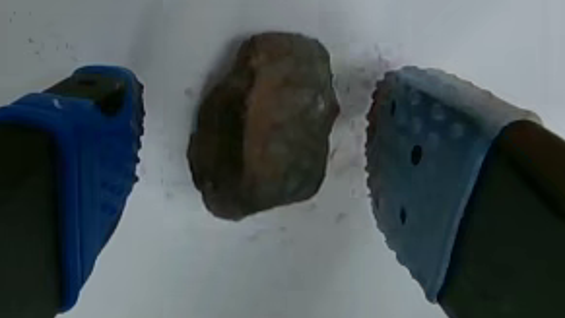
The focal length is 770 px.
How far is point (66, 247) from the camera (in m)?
0.111
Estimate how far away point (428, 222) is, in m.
0.117
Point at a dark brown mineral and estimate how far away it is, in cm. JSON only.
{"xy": [268, 113], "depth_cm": 11.2}
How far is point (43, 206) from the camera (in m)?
0.103
